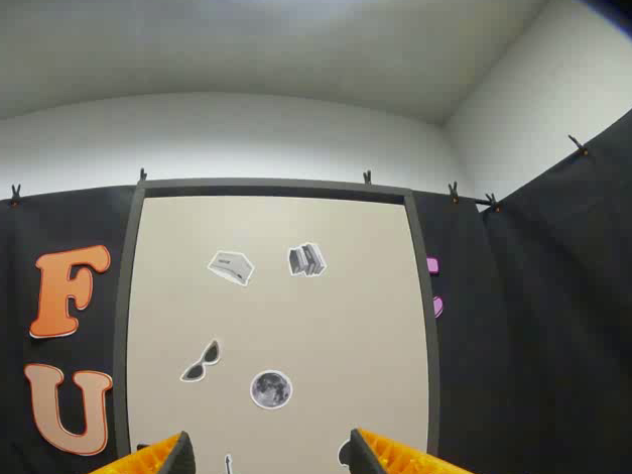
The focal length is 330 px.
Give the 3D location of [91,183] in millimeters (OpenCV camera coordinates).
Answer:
(-1216, -413, 1522)

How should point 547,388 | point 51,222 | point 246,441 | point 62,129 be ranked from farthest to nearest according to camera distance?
1. point 62,129
2. point 51,222
3. point 547,388
4. point 246,441

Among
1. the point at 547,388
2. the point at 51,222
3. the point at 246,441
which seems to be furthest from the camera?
the point at 51,222

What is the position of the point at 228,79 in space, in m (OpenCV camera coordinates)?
(-0.523, -1.239, 1.920)

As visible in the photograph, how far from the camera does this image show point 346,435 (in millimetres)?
306

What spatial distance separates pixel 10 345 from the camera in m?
0.752

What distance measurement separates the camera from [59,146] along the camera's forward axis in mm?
1602

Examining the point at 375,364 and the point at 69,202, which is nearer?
the point at 375,364

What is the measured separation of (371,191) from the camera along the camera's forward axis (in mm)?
473

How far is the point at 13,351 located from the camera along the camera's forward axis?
74.6 centimetres

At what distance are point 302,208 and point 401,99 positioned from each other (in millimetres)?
2155

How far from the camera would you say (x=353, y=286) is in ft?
1.302

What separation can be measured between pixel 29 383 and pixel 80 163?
1.454 meters

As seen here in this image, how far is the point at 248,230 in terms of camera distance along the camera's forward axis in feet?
1.346

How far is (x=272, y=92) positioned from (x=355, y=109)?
23.23 inches

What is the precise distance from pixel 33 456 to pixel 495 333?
1792mm

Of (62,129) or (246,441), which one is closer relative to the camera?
(246,441)

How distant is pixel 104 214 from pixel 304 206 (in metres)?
1.059

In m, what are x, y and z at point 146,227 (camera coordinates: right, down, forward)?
(-0.217, -0.022, 0.391)

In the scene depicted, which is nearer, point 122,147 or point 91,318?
point 91,318

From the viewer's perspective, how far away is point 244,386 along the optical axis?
1.038ft

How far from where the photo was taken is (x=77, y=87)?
162.6cm

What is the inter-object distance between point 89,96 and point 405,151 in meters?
2.229
